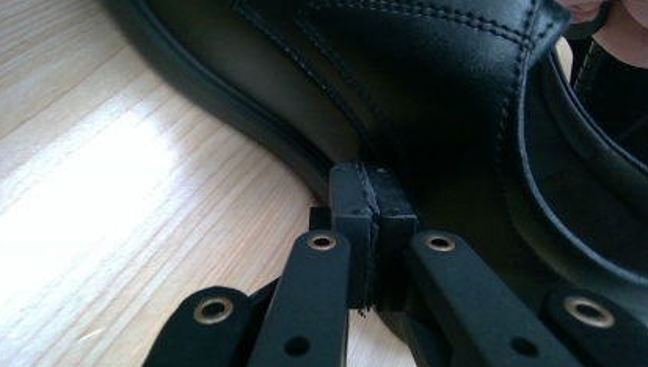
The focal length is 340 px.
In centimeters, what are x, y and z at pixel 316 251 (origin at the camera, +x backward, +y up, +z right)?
(-7.2, -1.4, -0.2)

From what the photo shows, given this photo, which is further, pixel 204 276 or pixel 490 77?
pixel 204 276

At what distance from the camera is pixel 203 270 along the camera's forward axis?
0.389ft

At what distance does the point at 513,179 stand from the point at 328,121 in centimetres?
5.5

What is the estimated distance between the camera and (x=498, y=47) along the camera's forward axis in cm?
8.0

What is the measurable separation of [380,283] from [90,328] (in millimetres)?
85

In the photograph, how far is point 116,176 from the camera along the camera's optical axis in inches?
4.56

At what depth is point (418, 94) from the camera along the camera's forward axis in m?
0.104

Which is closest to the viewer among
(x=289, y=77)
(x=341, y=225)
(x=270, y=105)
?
(x=341, y=225)

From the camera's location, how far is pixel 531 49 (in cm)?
8.0

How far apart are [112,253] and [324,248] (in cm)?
7.6

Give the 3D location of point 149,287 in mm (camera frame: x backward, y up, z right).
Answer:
(-109, -34, -56)

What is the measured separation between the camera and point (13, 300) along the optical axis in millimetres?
93

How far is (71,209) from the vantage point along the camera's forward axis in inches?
4.19

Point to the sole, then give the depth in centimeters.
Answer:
(223, 99), 12.8 centimeters

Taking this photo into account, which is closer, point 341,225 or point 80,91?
point 341,225

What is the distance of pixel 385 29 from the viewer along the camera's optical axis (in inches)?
3.94

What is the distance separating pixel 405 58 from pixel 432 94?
0.044ft
